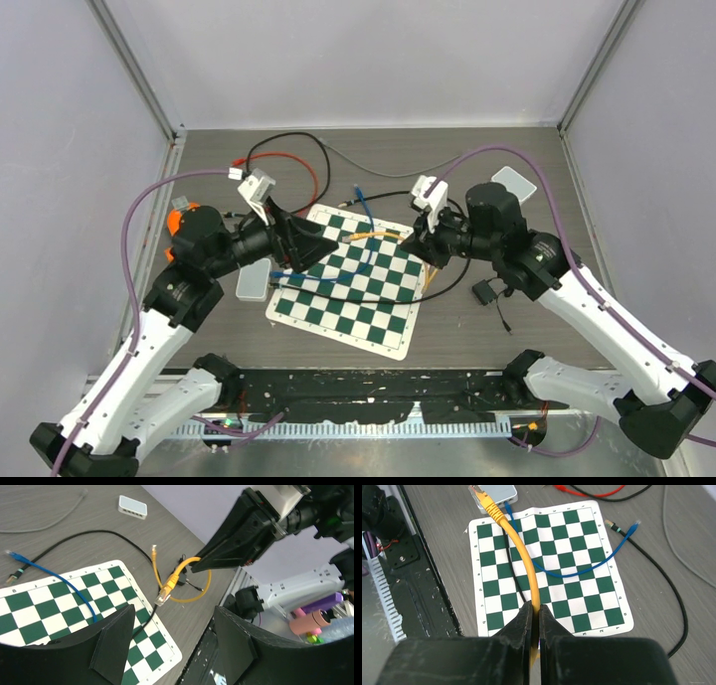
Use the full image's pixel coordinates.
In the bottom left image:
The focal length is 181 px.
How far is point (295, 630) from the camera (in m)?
0.774
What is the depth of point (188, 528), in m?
0.843
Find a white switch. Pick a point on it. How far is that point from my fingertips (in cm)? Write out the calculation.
Where the fingertips would meet: pixel (172, 607), depth: about 14.9 cm
White switch: pixel (132, 506), depth: about 67.1 cm
Forward = object depth - fingertip depth = 67.1 - 14.9 = 52.2 cm
Right of the fingertips: about -16.2 cm
Down from the fingertips: about -31.3 cm
Straight-line distance = sqrt(forward^2 + right^2 + down^2) = sqrt(52.2^2 + (-16.2)^2 + (-31.3)^2) = 63.0 cm
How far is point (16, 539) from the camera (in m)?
0.430
